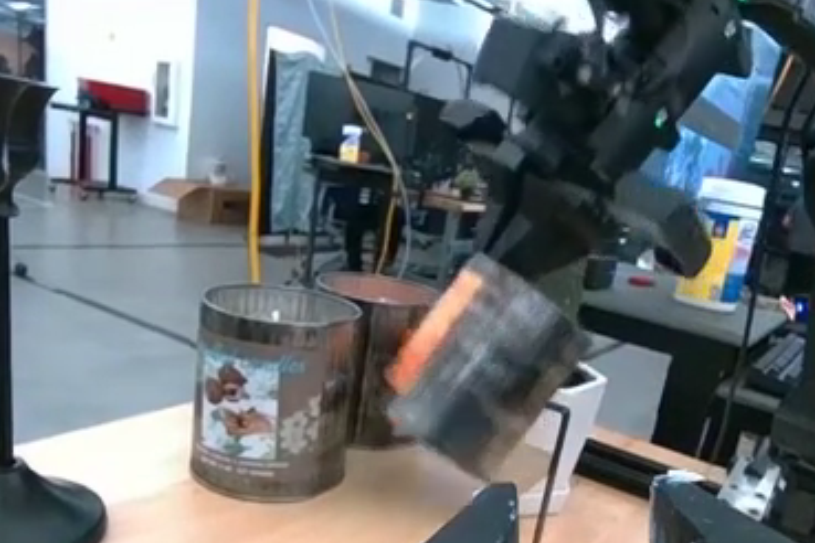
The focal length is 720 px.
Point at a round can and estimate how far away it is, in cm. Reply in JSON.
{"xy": [274, 329], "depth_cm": 31.4}
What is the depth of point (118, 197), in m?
5.769
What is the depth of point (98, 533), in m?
0.286
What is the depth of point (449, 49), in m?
5.171
